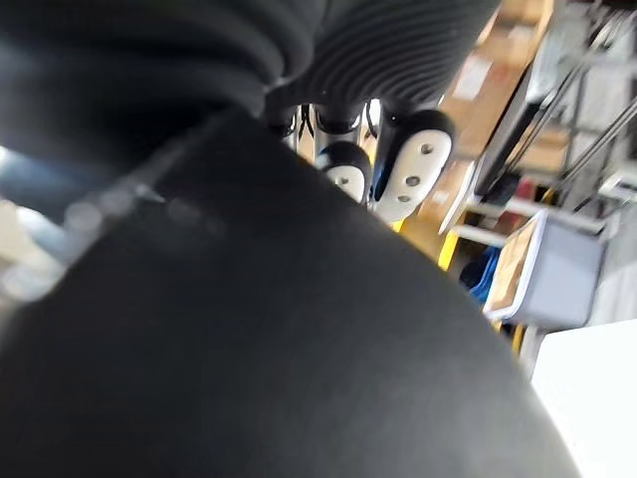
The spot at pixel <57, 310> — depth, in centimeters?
5.5 cm
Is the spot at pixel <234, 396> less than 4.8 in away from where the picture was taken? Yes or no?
yes
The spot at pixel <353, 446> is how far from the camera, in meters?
0.053 m
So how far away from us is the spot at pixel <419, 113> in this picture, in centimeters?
7.4 cm
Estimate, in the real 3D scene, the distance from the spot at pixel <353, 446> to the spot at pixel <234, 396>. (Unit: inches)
0.9 in
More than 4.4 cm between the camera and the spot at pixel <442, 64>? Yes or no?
yes
